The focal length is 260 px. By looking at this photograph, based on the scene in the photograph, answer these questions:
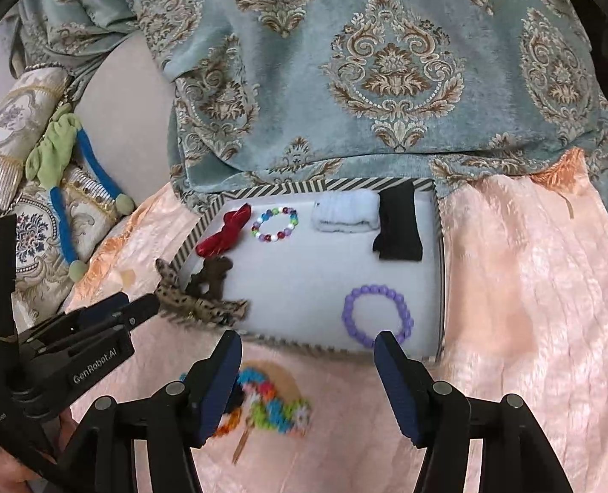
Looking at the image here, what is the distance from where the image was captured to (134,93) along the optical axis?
0.47m

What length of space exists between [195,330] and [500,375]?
316mm

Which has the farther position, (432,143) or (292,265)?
(432,143)

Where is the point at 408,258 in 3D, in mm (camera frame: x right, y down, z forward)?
(107, 11, 254)

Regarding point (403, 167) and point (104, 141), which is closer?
point (403, 167)

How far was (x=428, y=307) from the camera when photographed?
0.713ft

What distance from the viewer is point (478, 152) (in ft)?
1.05

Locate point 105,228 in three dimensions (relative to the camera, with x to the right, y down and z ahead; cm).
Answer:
(-63.3, -7.5, 66.5)

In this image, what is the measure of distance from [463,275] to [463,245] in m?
0.04

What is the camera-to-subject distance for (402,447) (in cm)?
14.1

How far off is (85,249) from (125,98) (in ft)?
1.46

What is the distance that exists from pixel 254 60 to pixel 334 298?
0.38 metres

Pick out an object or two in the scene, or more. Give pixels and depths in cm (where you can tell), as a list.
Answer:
- bow (222, 233): 35.8 cm
- spotted scrunchie (199, 303): 28.1 cm
- bedspread (535, 308)
- rolled cloth (346, 213): 30.0 cm
- shallow tray (437, 265): 23.5 cm
- folded band (399, 227)

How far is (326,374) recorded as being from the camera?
0.21 m

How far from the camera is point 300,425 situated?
0.579 ft

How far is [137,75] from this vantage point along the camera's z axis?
438 mm

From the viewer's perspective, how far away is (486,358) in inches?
6.46
